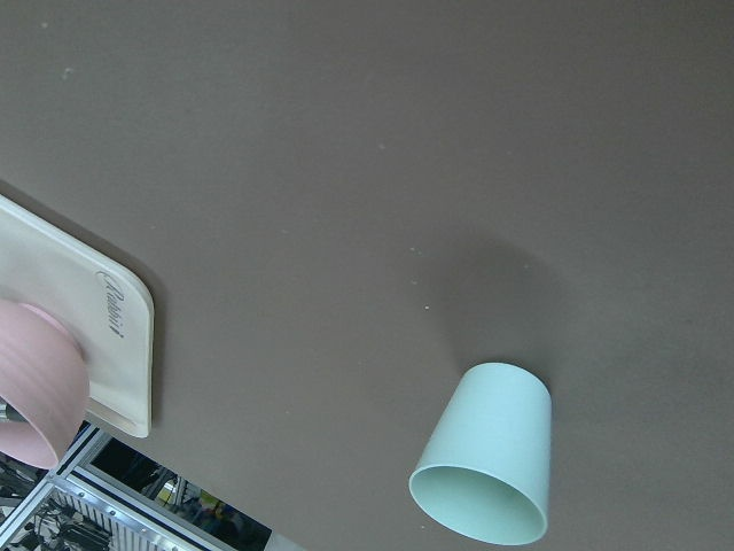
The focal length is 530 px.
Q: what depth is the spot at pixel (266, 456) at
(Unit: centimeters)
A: 56.0 cm
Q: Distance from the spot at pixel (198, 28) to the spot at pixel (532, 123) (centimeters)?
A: 16.6 cm
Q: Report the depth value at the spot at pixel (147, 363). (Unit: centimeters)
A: 50.3 cm
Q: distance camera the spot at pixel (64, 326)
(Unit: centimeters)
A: 53.2 cm
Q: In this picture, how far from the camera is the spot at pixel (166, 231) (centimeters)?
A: 37.4 cm
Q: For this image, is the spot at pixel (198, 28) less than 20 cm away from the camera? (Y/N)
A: N
